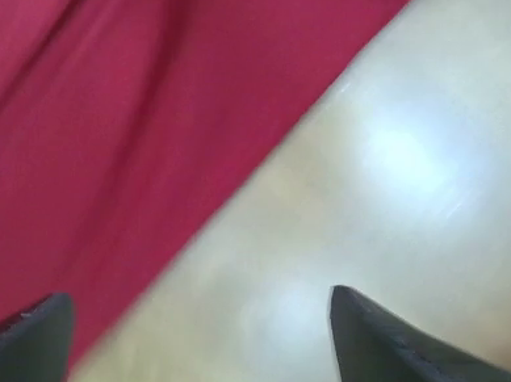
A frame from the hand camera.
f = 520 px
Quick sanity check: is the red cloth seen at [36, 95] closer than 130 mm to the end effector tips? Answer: No
